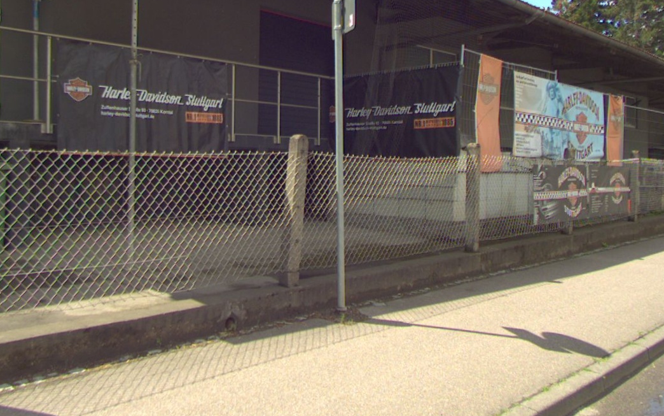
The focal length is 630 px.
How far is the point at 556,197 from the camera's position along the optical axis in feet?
31.1

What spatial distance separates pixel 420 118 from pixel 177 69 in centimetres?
385

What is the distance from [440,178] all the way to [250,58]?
4374 millimetres

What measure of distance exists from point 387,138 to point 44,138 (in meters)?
5.43

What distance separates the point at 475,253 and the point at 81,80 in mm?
5220

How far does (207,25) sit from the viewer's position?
36.2 feet

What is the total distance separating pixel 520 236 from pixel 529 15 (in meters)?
4.79

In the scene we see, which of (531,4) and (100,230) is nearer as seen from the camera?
(100,230)

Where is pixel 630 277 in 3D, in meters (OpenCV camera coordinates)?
(3.49, 0.77, 8.17)

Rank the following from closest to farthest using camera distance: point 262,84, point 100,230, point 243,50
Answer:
point 100,230
point 243,50
point 262,84

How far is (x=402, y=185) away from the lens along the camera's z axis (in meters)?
10.4

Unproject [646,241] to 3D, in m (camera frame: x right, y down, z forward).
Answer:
(5.23, 0.51, 11.63)

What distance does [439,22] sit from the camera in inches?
665

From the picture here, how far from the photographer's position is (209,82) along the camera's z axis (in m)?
9.07

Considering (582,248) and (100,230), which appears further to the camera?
(582,248)

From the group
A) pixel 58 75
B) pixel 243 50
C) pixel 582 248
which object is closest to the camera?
pixel 58 75

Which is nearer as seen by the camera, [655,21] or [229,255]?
[229,255]

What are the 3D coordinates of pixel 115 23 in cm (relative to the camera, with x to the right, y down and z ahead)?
(-349, -286, 966)

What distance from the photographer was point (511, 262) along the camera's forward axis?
8539 mm

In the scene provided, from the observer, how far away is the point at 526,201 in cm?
1147

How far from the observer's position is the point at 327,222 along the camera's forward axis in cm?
1107

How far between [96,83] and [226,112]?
2.20m

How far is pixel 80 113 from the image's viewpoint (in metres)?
7.55
